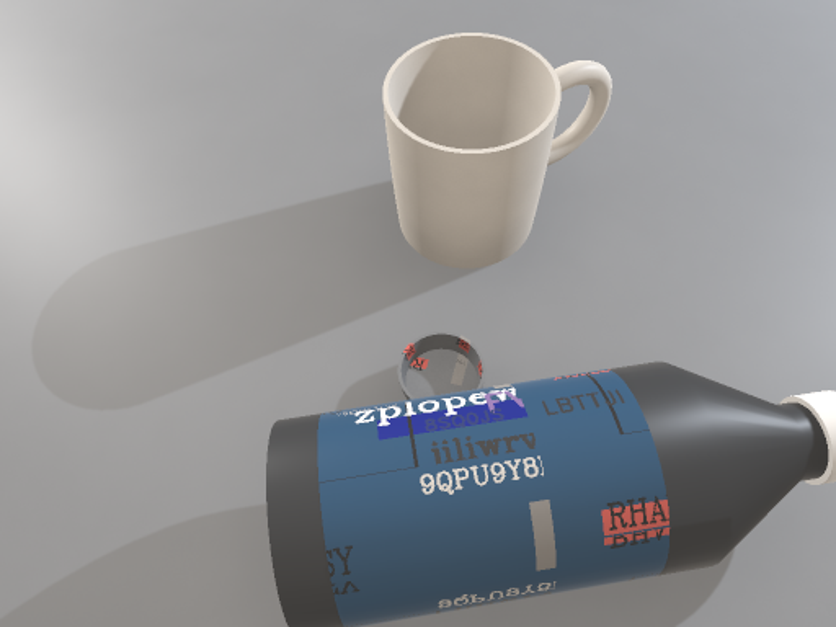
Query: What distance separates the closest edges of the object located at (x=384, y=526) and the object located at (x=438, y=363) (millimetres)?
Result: 9 mm
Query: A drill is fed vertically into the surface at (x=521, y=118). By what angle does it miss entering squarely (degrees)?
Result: 89°
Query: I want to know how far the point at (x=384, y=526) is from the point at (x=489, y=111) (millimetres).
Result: 202 mm
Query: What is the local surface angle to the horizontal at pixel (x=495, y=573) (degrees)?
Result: 57°
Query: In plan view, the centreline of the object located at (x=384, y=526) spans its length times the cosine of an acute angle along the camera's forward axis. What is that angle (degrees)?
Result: 85°
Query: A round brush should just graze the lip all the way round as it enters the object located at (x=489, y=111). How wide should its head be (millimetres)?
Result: 66 mm
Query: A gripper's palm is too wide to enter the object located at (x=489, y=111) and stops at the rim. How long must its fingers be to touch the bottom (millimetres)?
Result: 72 mm
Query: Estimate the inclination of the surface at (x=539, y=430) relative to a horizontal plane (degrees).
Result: 11°
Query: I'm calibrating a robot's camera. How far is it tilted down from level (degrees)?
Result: 59°
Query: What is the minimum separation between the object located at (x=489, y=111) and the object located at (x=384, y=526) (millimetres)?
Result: 77 mm
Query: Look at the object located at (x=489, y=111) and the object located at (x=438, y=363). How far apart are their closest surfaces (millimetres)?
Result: 42 mm
